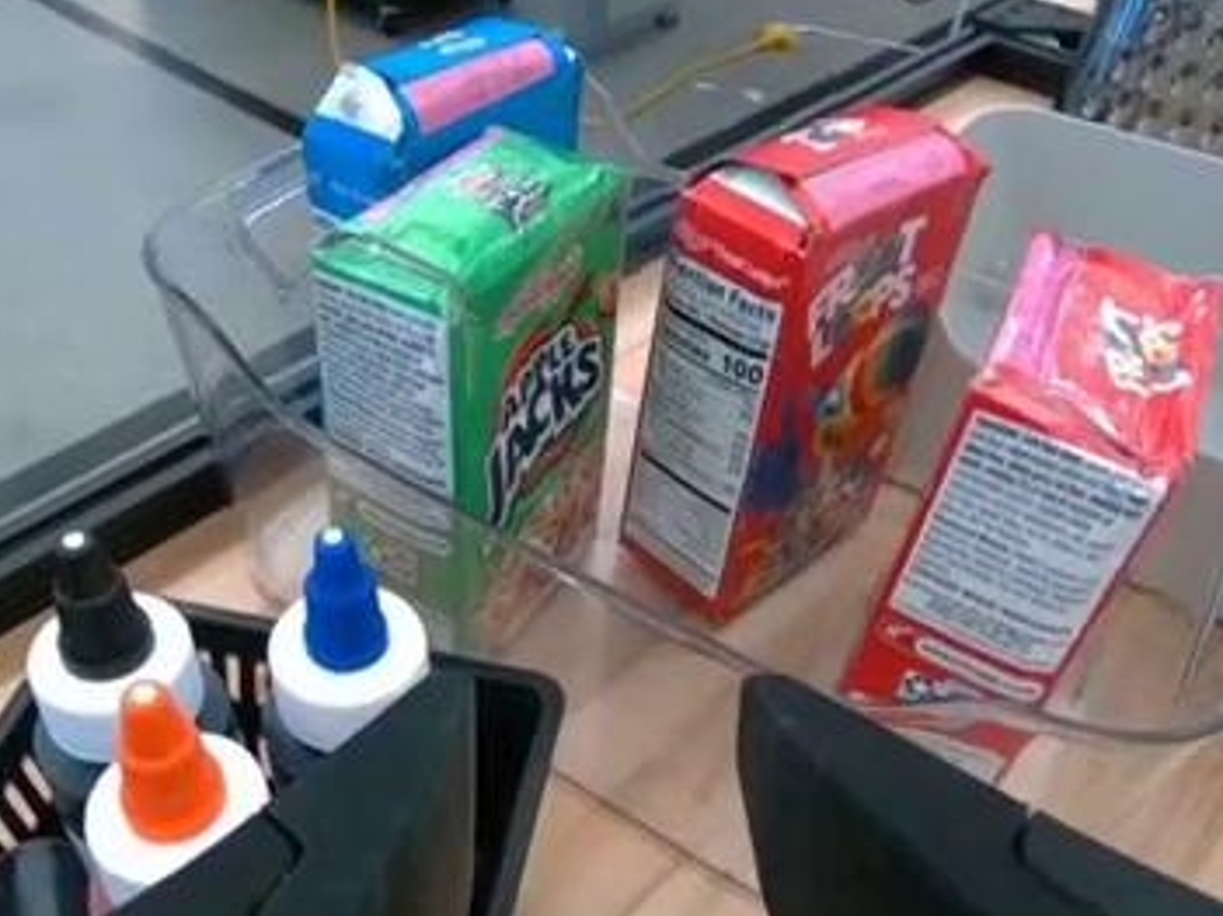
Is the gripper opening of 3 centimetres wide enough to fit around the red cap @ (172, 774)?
Yes.
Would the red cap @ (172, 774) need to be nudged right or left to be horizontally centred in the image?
Right.
